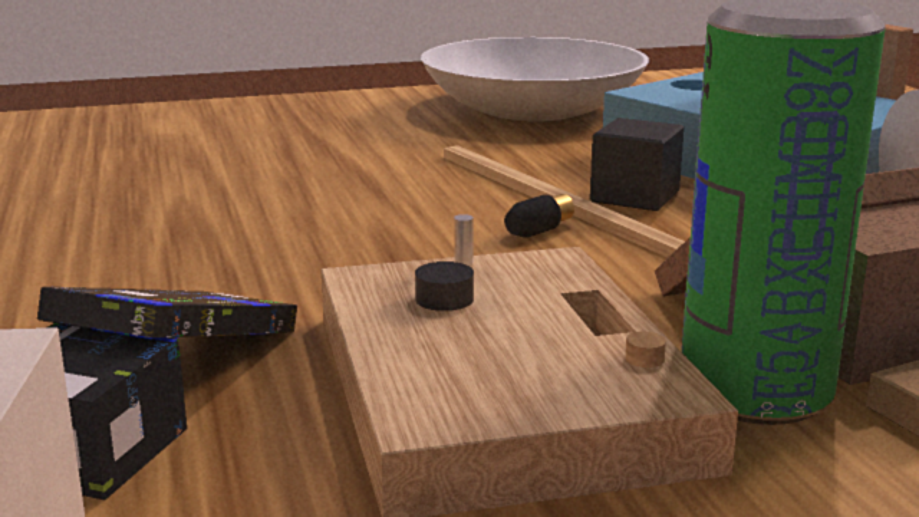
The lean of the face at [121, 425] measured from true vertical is 0 deg.
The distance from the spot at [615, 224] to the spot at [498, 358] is 19.5 centimeters.
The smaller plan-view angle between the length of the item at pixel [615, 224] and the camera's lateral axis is 58 deg.
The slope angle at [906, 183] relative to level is 47 deg.
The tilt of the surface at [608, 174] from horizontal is 90 deg.
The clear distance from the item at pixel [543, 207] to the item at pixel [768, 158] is 14.2 centimeters.
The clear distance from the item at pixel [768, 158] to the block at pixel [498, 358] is 0.6 centimeters.
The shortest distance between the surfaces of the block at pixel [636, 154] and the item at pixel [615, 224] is 1.0 centimeters.
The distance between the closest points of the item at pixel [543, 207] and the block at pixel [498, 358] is 6.7 centimeters.
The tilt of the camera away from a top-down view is 69 deg.
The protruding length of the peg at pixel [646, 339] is 0.7 centimeters.
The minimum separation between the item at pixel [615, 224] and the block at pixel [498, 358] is 6.3 centimeters.
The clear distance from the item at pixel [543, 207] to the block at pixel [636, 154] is 3.4 centimeters.
